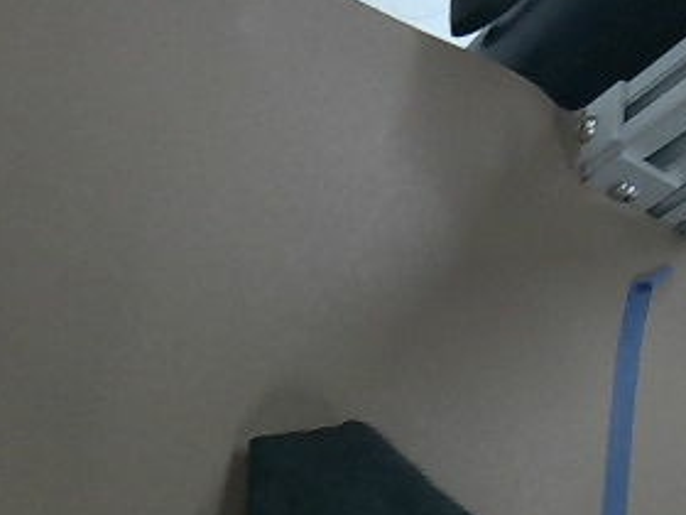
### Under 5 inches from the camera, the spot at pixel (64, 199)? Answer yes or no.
No.

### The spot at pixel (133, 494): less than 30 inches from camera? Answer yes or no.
Yes.

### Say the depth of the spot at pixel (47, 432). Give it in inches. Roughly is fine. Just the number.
11

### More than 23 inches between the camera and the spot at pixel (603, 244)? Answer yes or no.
No.

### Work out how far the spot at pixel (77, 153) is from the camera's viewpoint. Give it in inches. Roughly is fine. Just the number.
13

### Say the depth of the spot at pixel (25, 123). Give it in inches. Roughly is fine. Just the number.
12

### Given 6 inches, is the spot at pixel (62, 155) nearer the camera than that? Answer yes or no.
No.

